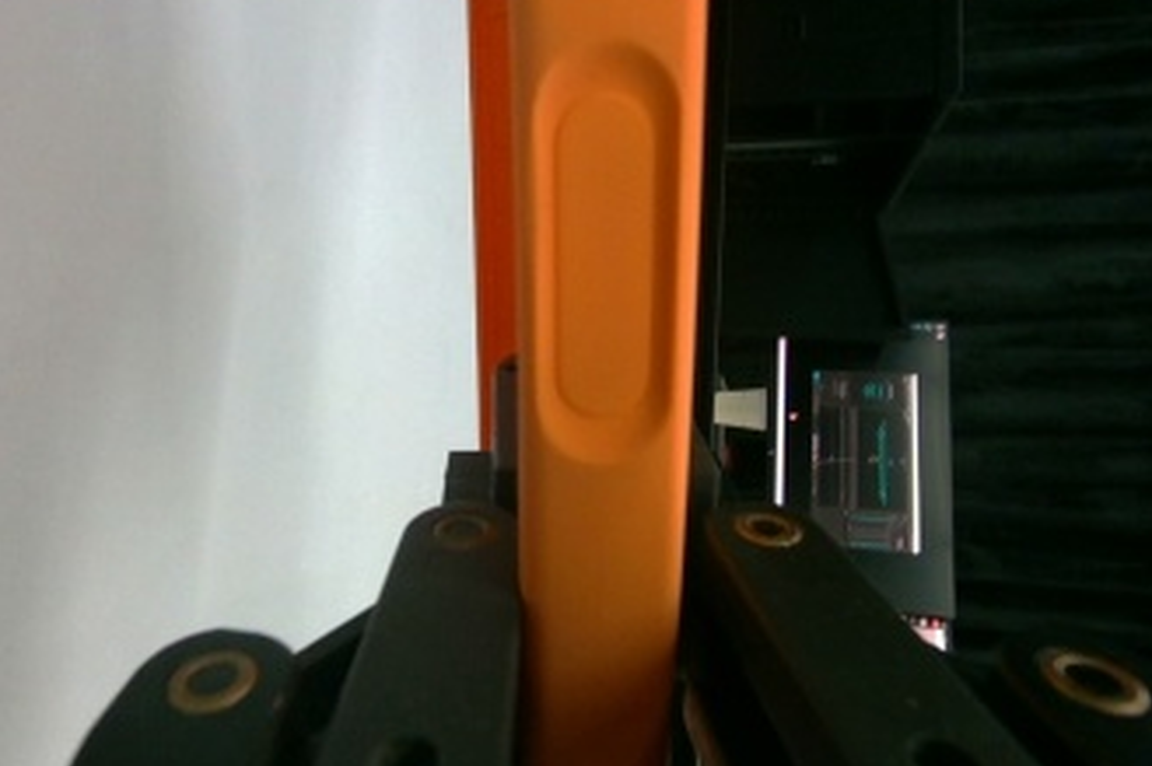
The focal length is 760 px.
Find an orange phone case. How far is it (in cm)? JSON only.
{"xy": [607, 5], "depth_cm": 5.1}
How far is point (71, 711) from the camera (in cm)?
14.6
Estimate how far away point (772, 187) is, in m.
1.995
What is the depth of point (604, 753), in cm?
6.8
